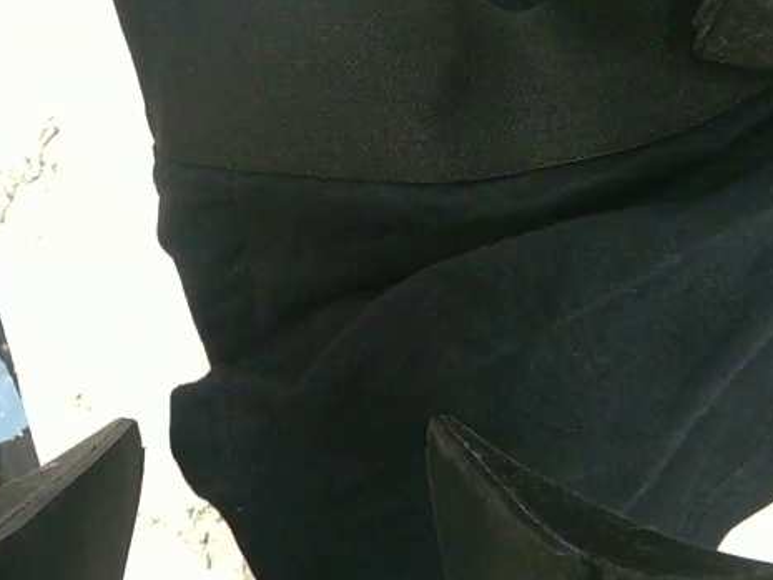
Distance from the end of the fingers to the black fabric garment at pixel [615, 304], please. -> ~3.1 inches
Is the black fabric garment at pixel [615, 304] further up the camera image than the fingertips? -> yes
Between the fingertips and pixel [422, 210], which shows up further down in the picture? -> the fingertips
